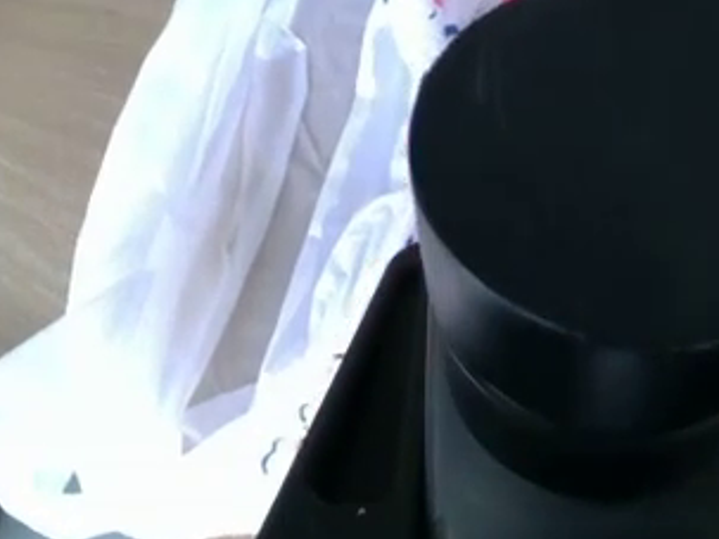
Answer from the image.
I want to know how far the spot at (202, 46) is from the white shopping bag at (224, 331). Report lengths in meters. Around 0.147 meters.
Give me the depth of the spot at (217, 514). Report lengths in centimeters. Around 33.6 centimeters.
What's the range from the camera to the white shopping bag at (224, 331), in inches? Around 16.0 inches.
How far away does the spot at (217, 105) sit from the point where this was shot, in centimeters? Around 42.0 centimeters.
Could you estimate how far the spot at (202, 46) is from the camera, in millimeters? Around 421 millimeters.
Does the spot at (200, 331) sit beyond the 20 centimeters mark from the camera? Yep.
